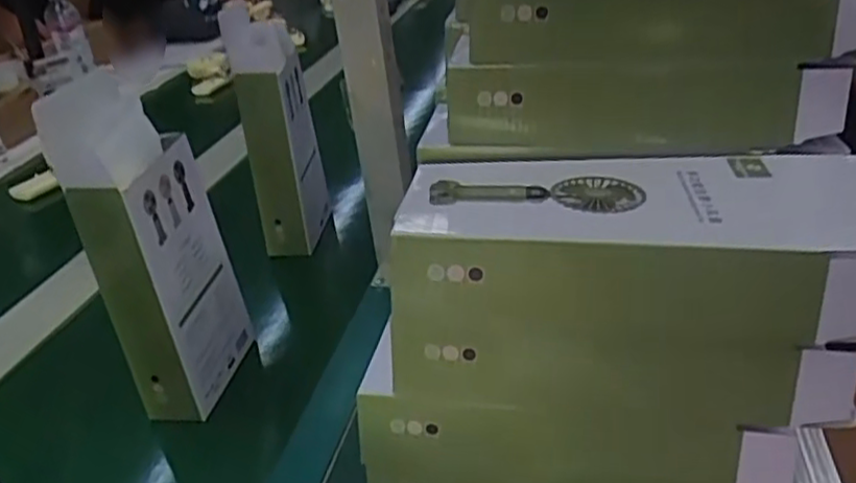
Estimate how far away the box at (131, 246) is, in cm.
57.4
